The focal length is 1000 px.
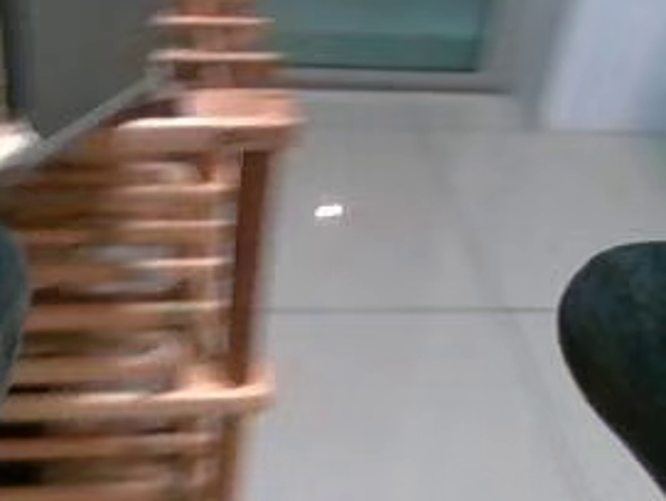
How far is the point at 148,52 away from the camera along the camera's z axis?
0.45 meters

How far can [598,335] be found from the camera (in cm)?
9.9

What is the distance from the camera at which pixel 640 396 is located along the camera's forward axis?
94mm

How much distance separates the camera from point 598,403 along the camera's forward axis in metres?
0.10

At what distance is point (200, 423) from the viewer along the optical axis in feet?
2.08

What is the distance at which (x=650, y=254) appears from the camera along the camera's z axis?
3.74 inches

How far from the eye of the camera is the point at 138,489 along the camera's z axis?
0.74 metres

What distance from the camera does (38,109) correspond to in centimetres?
43.7
